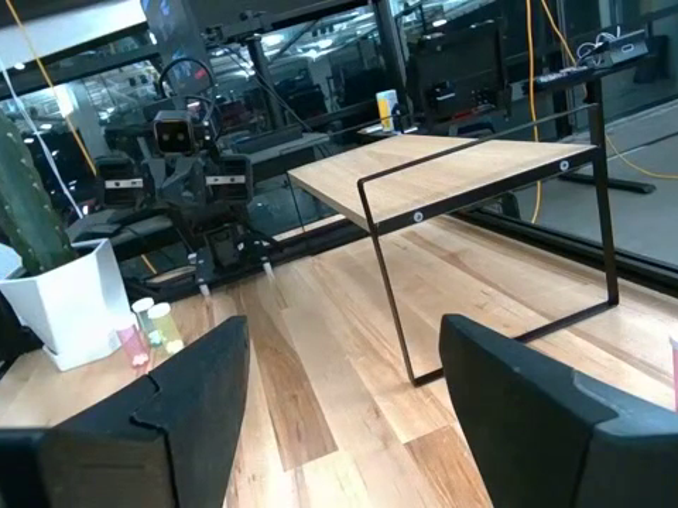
Question: Which is the more faraway one, pixel x=406, y=124 or pixel x=199, y=160?
Answer: Pixel x=406, y=124.

Question: Between pixel x=116, y=361 and pixel x=348, y=95, how much farther out is the latter, in m?
Answer: Around 2.97 meters.

Question: which is nearer, pixel x=617, y=397 or pixel x=391, y=122
Answer: Pixel x=617, y=397.

Question: From where this photo was taken, how far away is pixel x=575, y=62, in m?
Answer: Around 2.75 meters.

Question: Estimate how far pixel x=575, y=62 lies from pixel x=348, y=95 in the physical scene. Answer in m.
Answer: Around 1.53 meters.

Question: dist pixel x=406, y=124 to pixel x=199, y=160, in m?
Answer: Around 2.08 meters.

